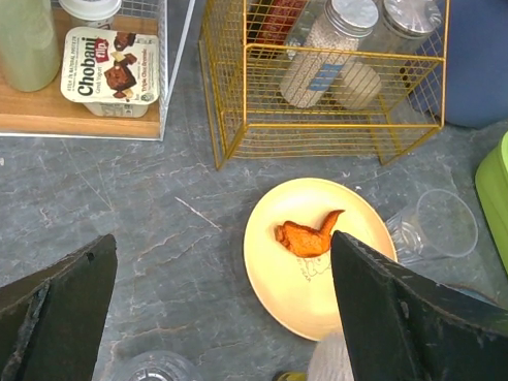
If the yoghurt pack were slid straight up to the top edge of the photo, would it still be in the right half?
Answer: no
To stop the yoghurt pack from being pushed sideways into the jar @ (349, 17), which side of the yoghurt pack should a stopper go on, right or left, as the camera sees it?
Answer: right
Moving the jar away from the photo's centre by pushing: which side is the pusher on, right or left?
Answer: left
